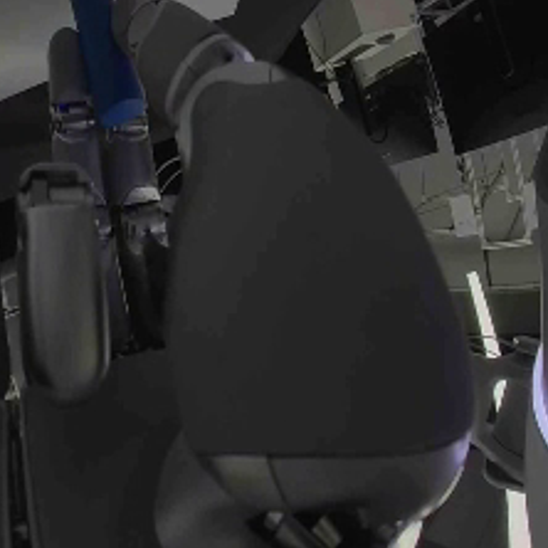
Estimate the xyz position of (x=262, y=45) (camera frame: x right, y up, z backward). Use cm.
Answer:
(-0.5, 18.1, -30.0)

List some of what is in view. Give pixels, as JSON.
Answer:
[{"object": "blue peg", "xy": [97, 33]}]

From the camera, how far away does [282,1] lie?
0.22m

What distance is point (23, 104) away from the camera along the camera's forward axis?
0.18m

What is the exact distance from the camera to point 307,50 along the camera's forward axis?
127.4 centimetres

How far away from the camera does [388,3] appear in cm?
128.9

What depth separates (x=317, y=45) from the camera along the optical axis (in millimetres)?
1353

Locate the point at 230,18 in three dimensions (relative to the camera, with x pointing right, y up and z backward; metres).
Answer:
(-0.026, 0.146, -0.207)

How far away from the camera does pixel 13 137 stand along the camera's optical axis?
0.750 ft

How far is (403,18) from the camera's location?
1.35 metres

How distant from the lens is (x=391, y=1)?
4.254ft
